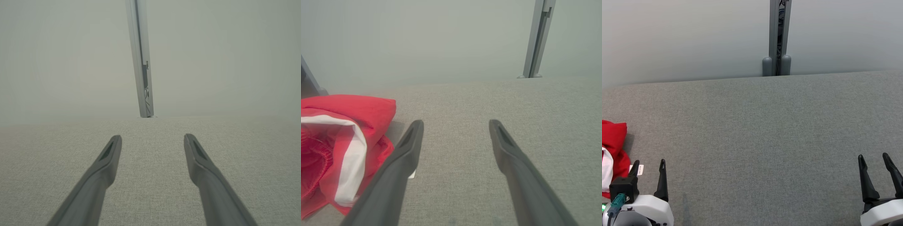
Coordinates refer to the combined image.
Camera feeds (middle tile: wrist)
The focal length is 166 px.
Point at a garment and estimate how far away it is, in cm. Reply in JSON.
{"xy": [318, 148], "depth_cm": 19.3}
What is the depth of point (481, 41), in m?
0.646
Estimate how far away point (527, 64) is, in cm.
70.9
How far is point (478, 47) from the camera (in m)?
0.660
